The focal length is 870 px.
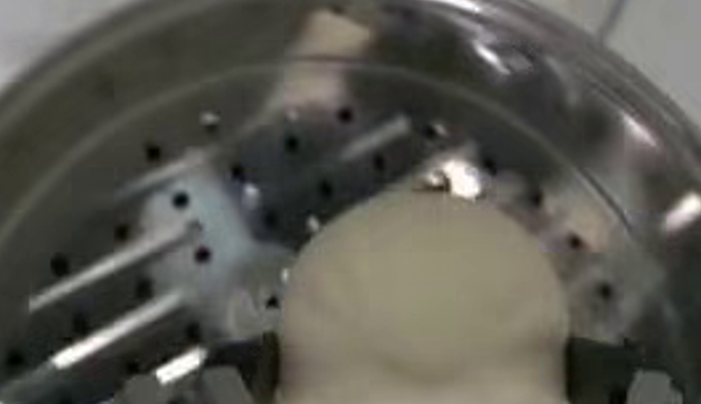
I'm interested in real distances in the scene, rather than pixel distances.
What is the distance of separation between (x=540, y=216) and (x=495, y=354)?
0.146 meters

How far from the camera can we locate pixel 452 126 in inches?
14.12

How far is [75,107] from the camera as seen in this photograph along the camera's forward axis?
0.987 feet

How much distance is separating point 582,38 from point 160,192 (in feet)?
0.551

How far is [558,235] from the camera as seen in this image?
1.154 ft

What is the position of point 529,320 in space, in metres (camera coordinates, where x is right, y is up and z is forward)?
(0.046, -0.030, 0.222)

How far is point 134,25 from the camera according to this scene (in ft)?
0.910

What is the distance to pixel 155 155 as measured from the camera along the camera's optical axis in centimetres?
34.7

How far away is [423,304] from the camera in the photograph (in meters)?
0.220

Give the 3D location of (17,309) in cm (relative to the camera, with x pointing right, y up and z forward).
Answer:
(-12.1, -3.9, 32.2)

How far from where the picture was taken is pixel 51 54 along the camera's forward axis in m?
0.271

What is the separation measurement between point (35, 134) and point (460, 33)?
155 millimetres

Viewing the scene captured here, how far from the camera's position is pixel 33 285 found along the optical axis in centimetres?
32.5

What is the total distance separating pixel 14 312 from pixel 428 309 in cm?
17.5

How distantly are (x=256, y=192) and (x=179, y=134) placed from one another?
0.126 ft

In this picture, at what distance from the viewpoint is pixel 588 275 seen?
34.8 centimetres

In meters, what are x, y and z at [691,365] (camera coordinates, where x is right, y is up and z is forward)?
(0.130, -0.062, 0.331)
